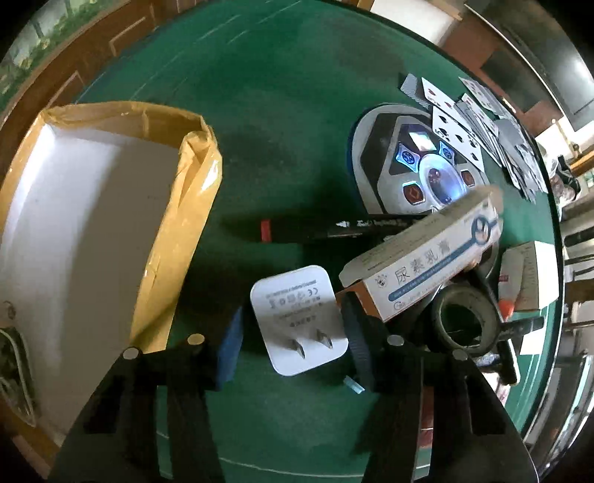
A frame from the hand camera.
| the point at (235, 314) distance from viewpoint | 9 centimeters. |
| the black tape roll seen at (466, 320) distance from viewpoint | 13 centimeters. |
| the point at (290, 416) distance from viewpoint | 12 centimeters. |
| the white plug charger seen at (297, 316) distance from viewpoint | 10 centimeters. |
